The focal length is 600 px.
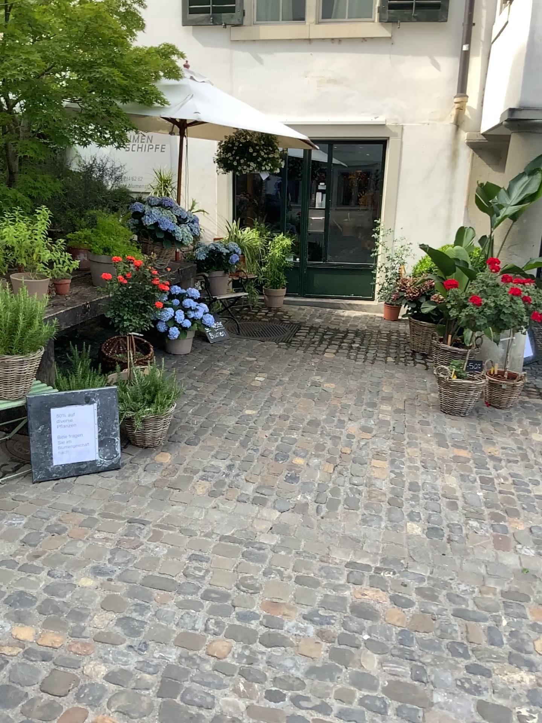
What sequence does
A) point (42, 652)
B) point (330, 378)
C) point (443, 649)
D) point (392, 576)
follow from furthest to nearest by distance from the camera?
point (330, 378), point (392, 576), point (443, 649), point (42, 652)

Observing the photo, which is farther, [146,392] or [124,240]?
[124,240]

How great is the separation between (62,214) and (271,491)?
8.66 feet

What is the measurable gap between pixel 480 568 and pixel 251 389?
232cm

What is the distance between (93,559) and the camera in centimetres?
246

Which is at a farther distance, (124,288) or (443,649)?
(124,288)

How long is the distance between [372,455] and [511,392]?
1.61 metres

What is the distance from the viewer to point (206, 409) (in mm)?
4160

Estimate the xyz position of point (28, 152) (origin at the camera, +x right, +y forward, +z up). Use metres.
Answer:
(-1.50, 3.72, 1.25)

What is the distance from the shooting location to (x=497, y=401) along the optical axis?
4586mm

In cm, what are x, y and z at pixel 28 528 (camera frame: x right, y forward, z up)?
(-107, 265, -77)

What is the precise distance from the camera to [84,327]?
3895 millimetres

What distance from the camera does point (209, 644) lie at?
6.73 ft

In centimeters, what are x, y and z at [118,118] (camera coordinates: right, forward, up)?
(-98, 388, 152)

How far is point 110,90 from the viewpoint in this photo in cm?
368

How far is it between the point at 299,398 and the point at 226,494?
1.50 metres

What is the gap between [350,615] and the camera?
2.25 m

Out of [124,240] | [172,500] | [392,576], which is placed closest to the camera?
[392,576]

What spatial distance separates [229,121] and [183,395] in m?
2.28

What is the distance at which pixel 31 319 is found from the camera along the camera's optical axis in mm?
3027

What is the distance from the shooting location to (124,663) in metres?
1.94

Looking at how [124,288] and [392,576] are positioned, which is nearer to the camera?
[392,576]

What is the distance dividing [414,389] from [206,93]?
2978 millimetres
